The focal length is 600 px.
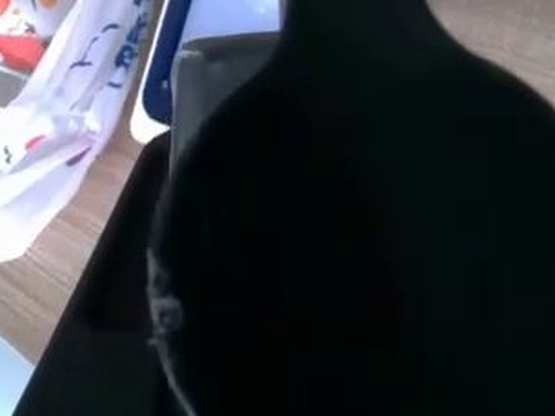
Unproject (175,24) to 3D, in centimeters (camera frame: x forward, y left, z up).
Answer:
(25.5, 4.5, 8.1)

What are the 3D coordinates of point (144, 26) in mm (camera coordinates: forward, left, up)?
(286, 66, 90)

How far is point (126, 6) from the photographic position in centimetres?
27.5

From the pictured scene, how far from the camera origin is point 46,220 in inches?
13.24

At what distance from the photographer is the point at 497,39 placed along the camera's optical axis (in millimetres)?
273

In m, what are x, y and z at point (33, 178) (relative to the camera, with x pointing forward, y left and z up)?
(0.320, 0.136, 0.016)

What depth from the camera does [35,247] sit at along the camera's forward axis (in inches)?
13.66

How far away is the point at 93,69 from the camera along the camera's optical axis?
280 millimetres

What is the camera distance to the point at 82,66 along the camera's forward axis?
0.910ft

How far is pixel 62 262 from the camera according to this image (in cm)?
33.8

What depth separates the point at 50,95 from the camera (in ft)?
0.912

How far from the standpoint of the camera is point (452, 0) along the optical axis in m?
0.283

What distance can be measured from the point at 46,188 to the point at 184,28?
0.433ft
